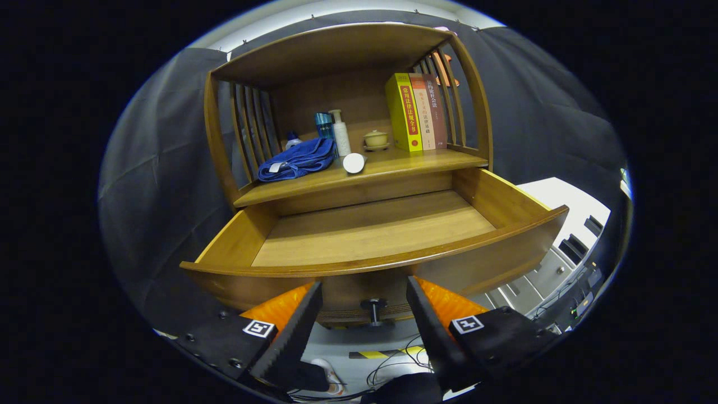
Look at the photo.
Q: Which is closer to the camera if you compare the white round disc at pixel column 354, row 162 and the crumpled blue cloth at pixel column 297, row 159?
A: The white round disc.
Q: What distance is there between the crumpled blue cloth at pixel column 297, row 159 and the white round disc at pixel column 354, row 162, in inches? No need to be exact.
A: Straight line: 7 inches.
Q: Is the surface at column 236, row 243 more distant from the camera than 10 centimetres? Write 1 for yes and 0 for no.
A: 1
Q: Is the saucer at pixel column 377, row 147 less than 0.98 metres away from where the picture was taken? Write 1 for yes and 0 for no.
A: 1
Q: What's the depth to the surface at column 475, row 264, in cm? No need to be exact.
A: Somewhere near 14 centimetres.
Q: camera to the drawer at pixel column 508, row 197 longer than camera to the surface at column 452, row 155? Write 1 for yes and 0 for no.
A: 0
